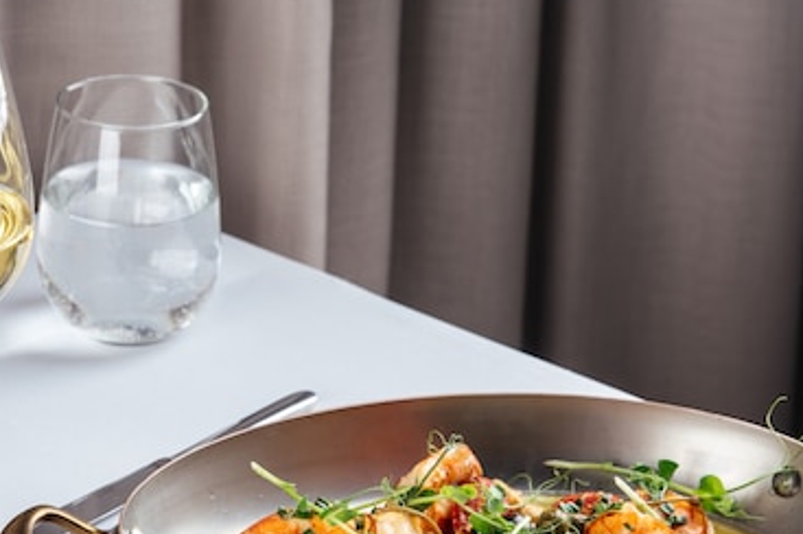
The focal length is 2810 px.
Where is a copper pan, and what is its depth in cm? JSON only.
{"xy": [504, 447], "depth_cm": 103.0}
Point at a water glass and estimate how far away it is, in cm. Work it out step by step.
Position in the image: (130, 209)
Endpoints: (125, 342), (132, 75)
Apparent size = √((132 - 125)² + (342 - 75)²) = 267 px
True size ≈ 10.9 cm
Distance from the camera = focal length · true size / apparent size = 2810 · 10.9 / 267 = 114.7 cm
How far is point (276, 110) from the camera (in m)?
1.41
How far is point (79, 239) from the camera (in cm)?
113.6
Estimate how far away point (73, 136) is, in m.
1.14
